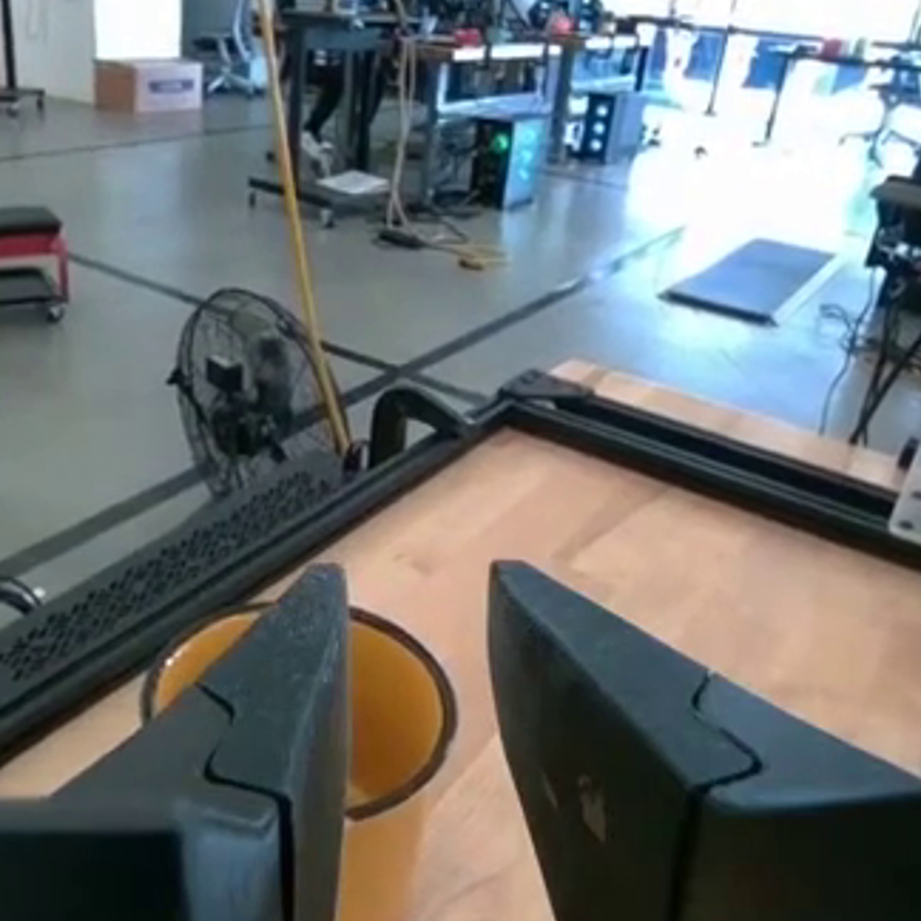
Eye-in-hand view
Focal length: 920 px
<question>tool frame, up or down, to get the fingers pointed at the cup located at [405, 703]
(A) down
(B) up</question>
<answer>A</answer>
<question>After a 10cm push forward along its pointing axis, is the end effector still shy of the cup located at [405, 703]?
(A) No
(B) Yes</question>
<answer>B</answer>
